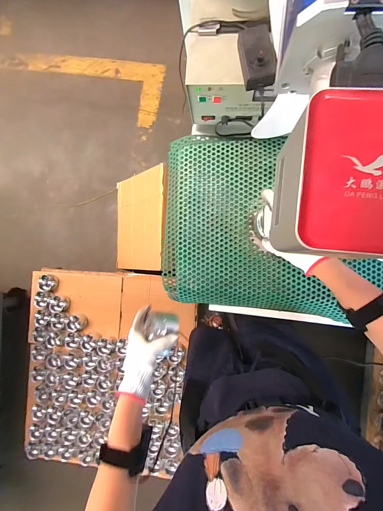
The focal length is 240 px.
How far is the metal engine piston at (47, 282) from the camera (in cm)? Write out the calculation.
Edges: (37, 283), (58, 283)
Actual span ~ 10.7 cm
Span in the image = 58 - 37 = 21 px
Distance from the camera = focal length * actual span / span in the image = 240 * 10.7 / 21 = 122.3 cm
